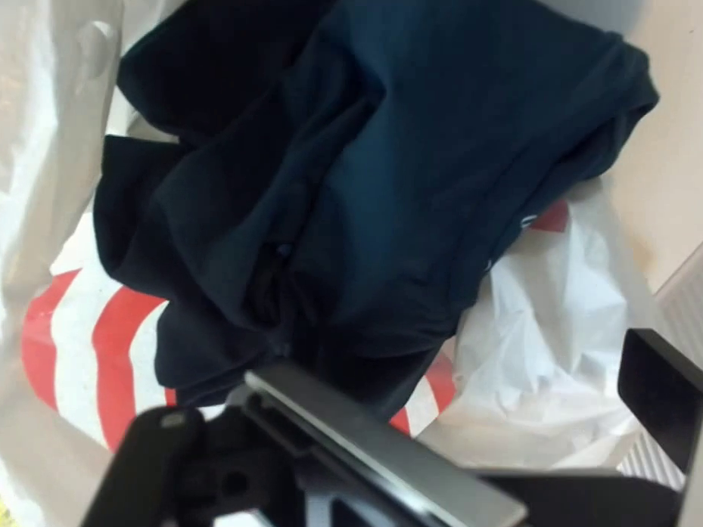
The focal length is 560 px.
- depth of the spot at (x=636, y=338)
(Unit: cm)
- ~15.1 centimetres
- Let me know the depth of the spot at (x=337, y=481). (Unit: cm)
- ~8.8 centimetres
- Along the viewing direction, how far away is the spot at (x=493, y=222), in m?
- ~0.178 metres
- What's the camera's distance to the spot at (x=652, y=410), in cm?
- ~14.1 centimetres
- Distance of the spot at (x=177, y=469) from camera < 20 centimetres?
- yes
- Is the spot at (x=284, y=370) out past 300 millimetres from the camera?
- no
